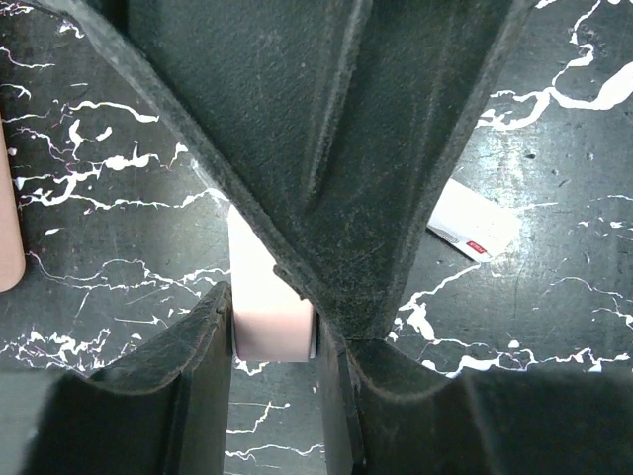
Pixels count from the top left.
The camera sees point (230, 122) at a depth of 3 inches.
The estimated depth of point (220, 104) from the camera is 3 inches.
Point (446, 292) has a depth from the camera of 9 inches.
In this photo, of point (230, 47) and point (179, 172), the more distant one is point (179, 172).
Point (54, 231) is at a depth of 10 inches.
